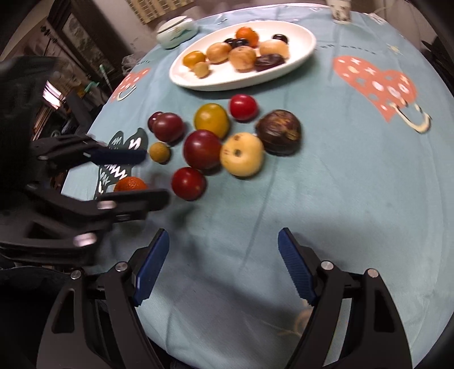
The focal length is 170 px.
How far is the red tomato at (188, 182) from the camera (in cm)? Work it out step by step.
Real size ~ 3.0 cm
Edge pixels: (181, 198), (195, 169)
Apparent size = sqrt((195 - 181)**2 + (198 - 169)**2) = 32 px
Depth = focal length * real size / apparent size = 170 * 3.0 / 32 = 15.9 cm
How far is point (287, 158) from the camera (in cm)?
15.3
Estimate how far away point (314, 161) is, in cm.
14.2
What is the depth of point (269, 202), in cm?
14.4
